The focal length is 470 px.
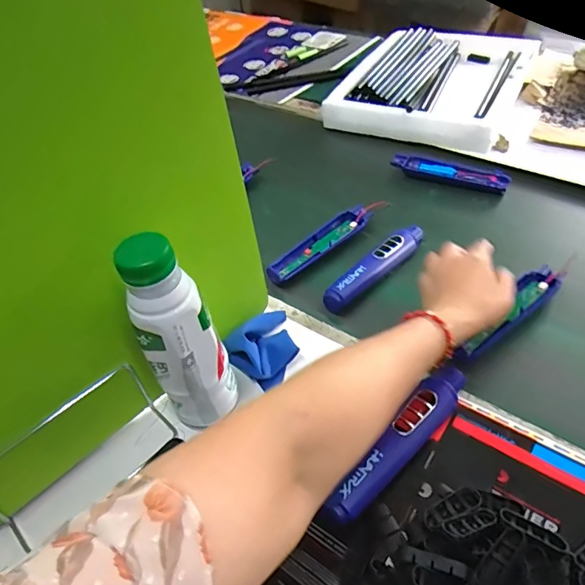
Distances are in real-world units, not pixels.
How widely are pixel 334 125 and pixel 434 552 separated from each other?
691mm

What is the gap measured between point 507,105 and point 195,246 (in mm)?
649

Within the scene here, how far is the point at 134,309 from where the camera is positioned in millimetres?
341

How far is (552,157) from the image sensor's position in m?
0.703

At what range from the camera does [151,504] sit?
0.224 metres

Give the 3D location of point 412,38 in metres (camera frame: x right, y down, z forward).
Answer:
(0.248, -0.523, 0.963)

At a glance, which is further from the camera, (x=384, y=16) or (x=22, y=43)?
(x=384, y=16)

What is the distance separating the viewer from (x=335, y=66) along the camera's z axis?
3.377ft

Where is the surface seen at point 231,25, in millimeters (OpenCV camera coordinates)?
(-167, -731, 1278)

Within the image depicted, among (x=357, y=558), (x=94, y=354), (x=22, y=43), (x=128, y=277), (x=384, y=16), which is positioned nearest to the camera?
(x=22, y=43)

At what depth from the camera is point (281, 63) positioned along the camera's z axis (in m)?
1.084

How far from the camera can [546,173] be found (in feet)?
2.228

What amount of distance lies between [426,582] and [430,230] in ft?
1.405

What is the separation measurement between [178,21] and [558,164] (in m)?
0.600

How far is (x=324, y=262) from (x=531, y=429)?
299mm

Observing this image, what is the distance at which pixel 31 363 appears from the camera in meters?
0.383

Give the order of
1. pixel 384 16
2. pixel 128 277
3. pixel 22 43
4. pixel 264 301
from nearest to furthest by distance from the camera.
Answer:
pixel 22 43 → pixel 128 277 → pixel 264 301 → pixel 384 16

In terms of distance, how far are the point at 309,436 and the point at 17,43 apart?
0.811ft

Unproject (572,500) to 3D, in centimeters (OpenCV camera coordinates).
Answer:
(21.9, 16.3, 36.6)

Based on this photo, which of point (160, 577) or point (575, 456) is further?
point (575, 456)

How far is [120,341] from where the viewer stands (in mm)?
436

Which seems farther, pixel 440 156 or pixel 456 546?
pixel 440 156

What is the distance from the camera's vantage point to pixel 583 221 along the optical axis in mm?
635
